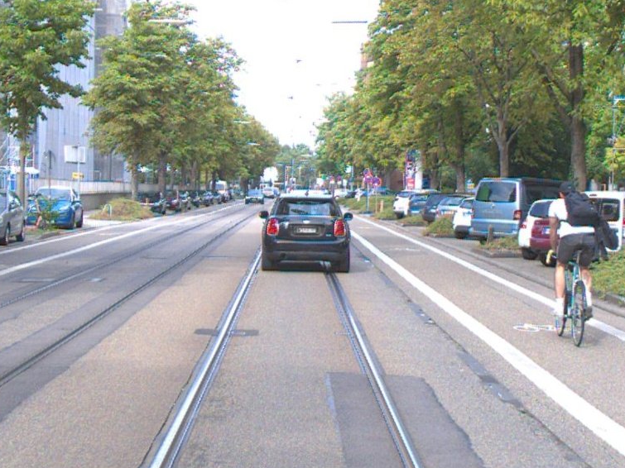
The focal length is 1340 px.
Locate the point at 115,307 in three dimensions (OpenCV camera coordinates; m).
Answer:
(-2.55, 0.90, 17.31)

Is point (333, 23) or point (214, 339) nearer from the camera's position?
point (214, 339)

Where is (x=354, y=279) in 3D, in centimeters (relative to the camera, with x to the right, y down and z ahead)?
(74, 74, 2340)

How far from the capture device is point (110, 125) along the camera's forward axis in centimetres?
7136

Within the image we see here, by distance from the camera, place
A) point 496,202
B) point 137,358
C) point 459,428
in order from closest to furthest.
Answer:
point 459,428 < point 137,358 < point 496,202

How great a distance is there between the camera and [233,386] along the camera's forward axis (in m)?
10.4

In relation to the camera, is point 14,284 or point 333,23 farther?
point 333,23

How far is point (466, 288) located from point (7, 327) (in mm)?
9170

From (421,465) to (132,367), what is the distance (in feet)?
14.2

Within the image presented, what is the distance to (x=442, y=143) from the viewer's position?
64284mm

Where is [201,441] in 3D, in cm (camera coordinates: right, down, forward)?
(-68, 120, 820)

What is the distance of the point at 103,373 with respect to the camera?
11.1 meters

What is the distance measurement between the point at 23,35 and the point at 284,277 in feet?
71.7

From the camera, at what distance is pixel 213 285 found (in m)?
21.0

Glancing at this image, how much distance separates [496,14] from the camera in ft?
132

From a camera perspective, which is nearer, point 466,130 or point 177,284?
point 177,284

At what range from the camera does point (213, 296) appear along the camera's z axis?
18.8 m

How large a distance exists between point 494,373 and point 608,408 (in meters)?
1.91

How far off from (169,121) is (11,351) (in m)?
62.0

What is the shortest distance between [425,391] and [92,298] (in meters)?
9.03

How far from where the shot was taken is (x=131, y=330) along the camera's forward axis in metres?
14.6

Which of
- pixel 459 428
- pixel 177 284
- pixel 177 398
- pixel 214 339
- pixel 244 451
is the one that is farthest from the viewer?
pixel 177 284

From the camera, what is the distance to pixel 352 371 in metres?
11.5
